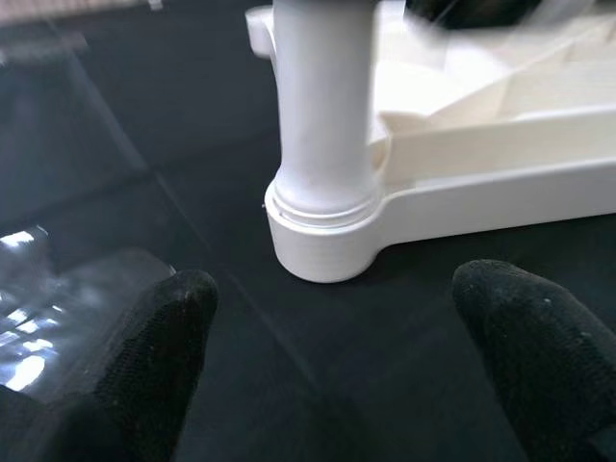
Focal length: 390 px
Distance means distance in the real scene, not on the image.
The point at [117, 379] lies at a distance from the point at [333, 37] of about 5 inches.
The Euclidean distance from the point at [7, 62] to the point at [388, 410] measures 22 inches.
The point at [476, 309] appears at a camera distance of 4 inches.
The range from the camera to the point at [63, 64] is 17 inches.
